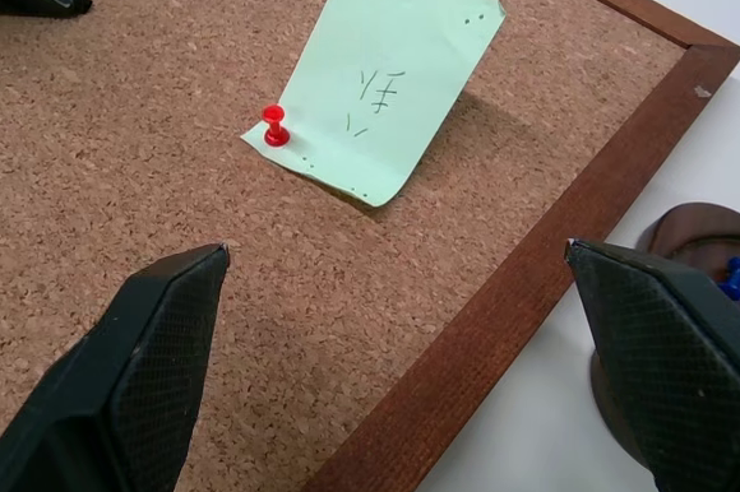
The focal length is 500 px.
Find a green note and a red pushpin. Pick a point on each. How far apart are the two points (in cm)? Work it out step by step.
Green note: at (403, 31), depth ≈ 14.6 cm
Red pushpin: at (276, 135), depth ≈ 15.7 cm
Offset in the image plane ≈ 4.8 cm
Depth offset = 15.7 - 14.6 = 1.1 cm
Straight-line distance = sqrt(offset in the image plane^2 + depth offset^2) = sqrt(4.8^2 + 1.1^2) = 4.9 cm
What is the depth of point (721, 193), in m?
0.18
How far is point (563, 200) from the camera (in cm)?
15.4
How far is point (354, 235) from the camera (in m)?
0.14
